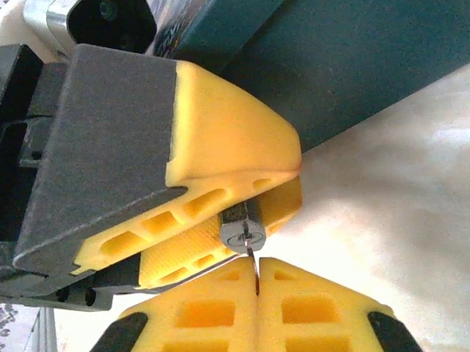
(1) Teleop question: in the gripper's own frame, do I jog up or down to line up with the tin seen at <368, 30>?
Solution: In gripper coordinates, the vertical direction toward the tin seen at <368, 30> is up.
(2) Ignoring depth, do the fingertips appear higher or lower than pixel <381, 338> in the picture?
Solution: In the picture, the fingertips appear higher than pixel <381, 338>.
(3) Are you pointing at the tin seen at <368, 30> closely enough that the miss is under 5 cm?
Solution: no
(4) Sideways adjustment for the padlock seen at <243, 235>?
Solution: The lateral offset of the padlock seen at <243, 235> from the gripper fingertips is 0.4 cm left.
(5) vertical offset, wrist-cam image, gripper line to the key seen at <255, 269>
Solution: Aligning the fingers with the key seen at <255, 269>, as seen in the wrist camera, takes a vertical move of 1.0 cm up.
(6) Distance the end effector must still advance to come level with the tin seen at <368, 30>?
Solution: For the fingertips to be even with the tin seen at <368, 30>, the arm must advance 3.7 cm.
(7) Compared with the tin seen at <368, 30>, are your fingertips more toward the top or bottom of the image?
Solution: The fingertips are closer to the bottom edge than the tin seen at <368, 30>.
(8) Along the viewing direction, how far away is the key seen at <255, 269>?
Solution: The key seen at <255, 269> lies at roughly 8.2 cm from the camera.
